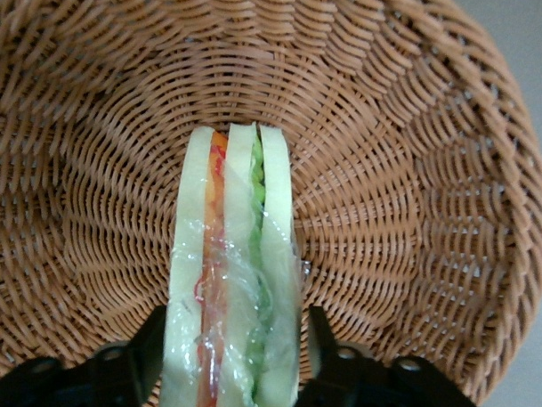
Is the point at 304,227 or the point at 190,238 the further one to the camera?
the point at 304,227

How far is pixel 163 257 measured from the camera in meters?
0.207

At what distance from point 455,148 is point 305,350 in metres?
0.121

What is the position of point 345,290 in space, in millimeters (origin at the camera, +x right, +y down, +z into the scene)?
(44, 51, 201)

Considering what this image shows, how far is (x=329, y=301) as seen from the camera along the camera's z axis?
20.4 centimetres

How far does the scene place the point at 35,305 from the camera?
205mm

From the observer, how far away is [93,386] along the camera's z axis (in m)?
0.093

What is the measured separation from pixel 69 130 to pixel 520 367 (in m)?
0.312

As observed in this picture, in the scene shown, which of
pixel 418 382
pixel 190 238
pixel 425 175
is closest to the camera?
pixel 418 382

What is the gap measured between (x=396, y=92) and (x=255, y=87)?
0.071 metres

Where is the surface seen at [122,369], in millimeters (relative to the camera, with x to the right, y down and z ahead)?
(-45, 51, 104)

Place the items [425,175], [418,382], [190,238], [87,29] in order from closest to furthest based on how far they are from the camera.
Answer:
[418,382] → [190,238] → [87,29] → [425,175]

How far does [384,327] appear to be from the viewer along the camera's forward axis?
20.6cm

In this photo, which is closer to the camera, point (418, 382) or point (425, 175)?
point (418, 382)

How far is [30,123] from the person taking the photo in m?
0.178

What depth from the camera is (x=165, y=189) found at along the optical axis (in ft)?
0.654

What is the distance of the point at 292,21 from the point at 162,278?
16.0 cm

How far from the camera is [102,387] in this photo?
0.299ft

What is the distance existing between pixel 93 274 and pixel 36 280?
0.031m

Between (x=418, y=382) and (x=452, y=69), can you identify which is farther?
(x=452, y=69)

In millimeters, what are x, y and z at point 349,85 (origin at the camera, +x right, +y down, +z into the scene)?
(40, -61, 179)

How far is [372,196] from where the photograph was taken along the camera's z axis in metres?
0.188
